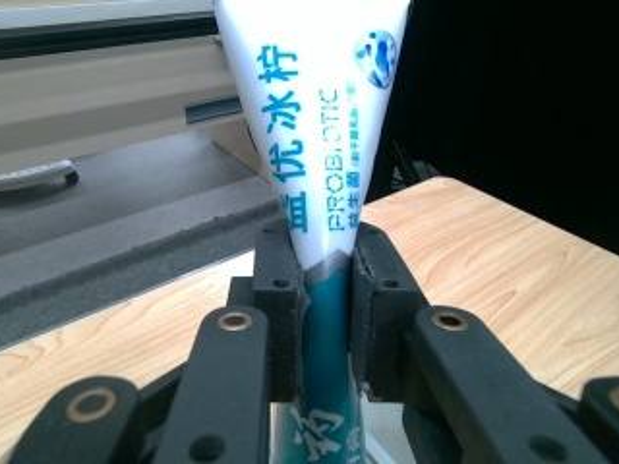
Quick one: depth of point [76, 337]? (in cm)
Roughly 31.2 cm
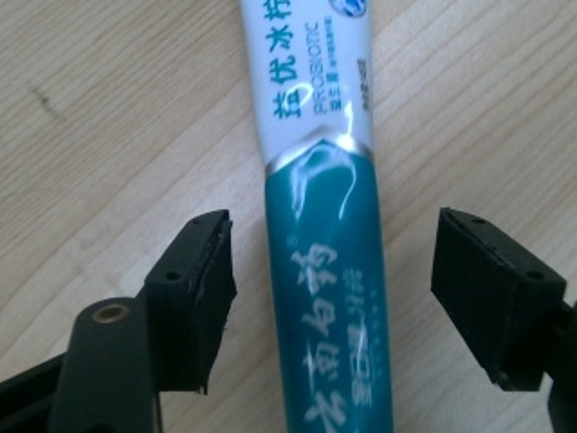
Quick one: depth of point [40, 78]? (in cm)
Roughly 13.5 cm
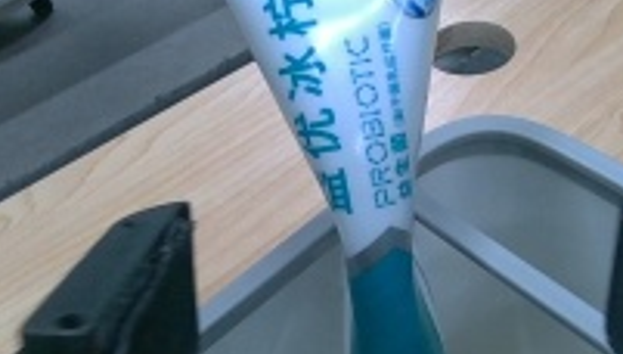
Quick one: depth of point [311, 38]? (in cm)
Roughly 11.0 cm
